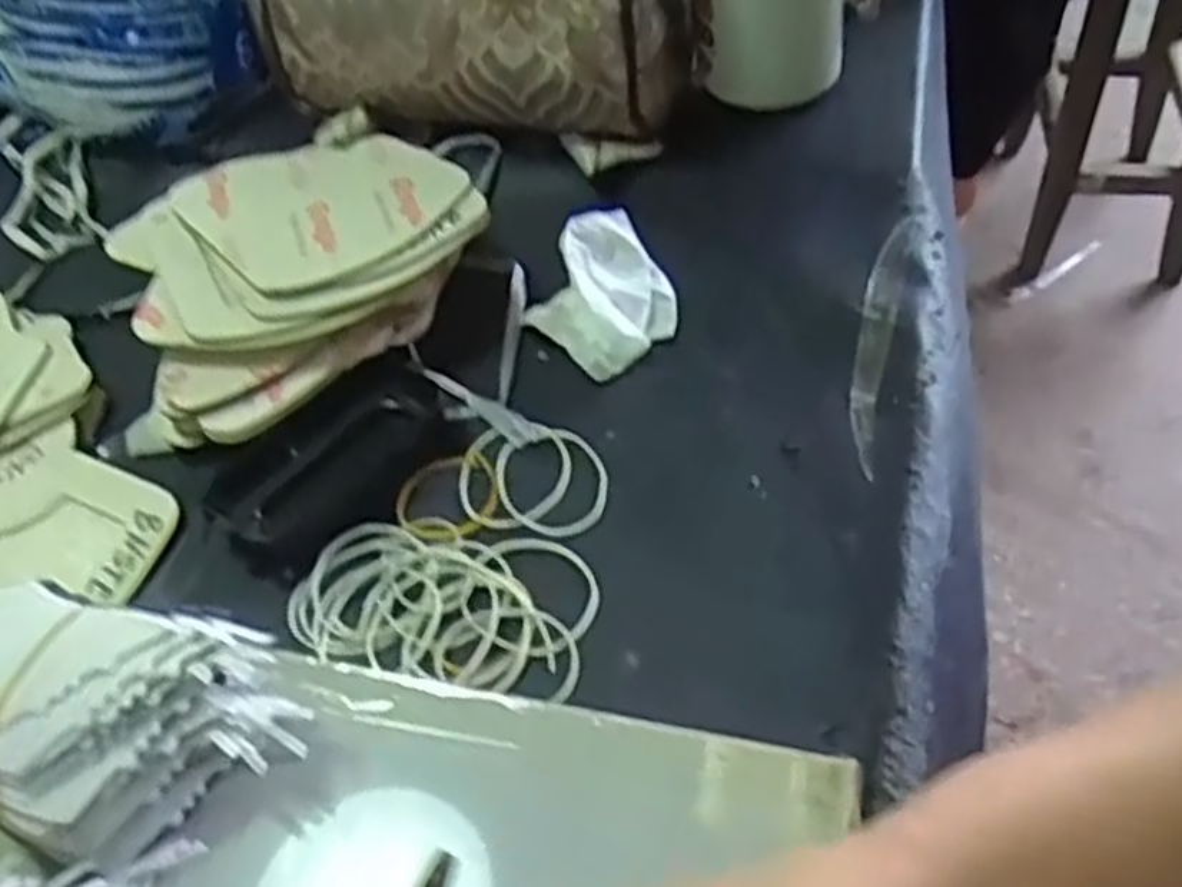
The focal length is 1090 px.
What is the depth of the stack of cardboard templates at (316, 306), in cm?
54.2
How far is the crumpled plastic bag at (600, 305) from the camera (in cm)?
53.4
